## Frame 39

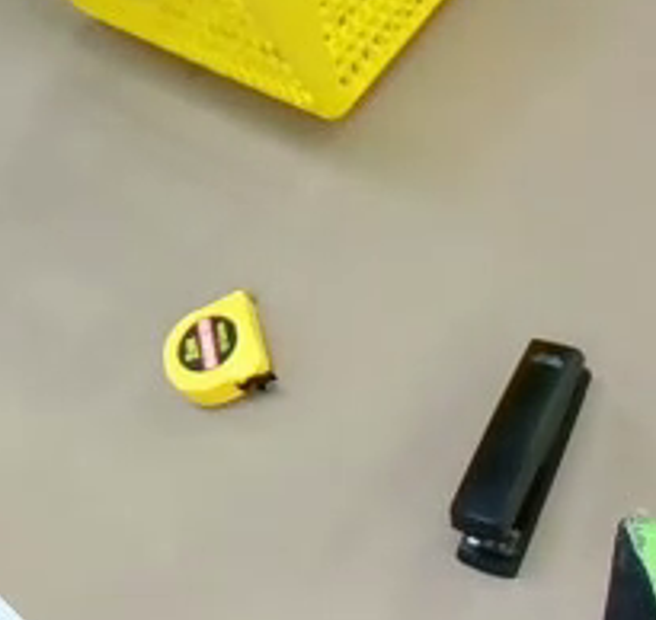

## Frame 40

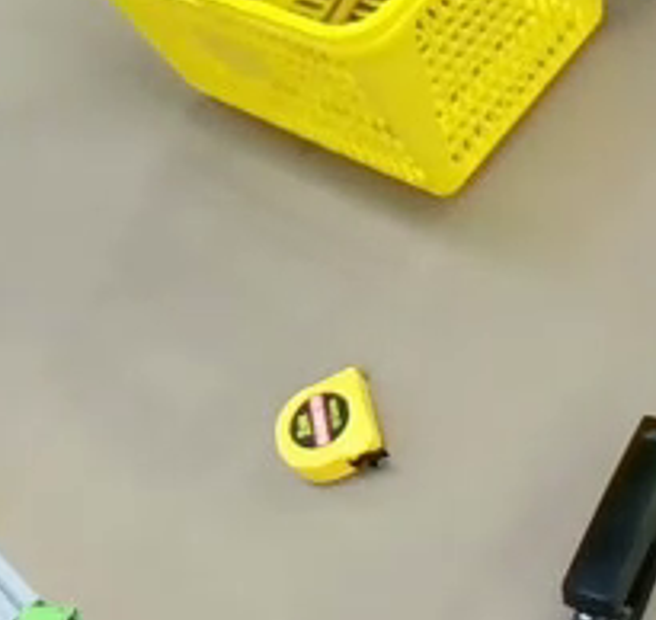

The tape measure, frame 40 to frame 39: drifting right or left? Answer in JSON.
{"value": "left"}
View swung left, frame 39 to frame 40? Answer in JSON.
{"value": "yes"}
